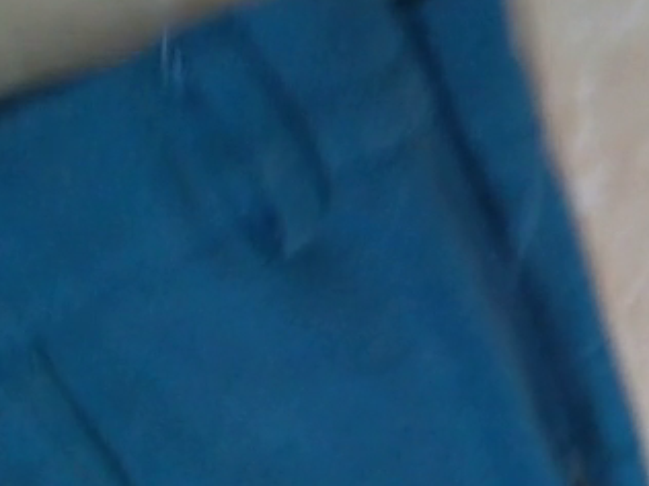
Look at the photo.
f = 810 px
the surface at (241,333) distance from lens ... 195 millimetres
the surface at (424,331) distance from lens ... 214 millimetres
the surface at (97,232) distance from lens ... 175 millimetres
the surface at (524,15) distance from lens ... 214 millimetres
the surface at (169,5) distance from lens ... 182 millimetres
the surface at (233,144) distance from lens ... 182 millimetres
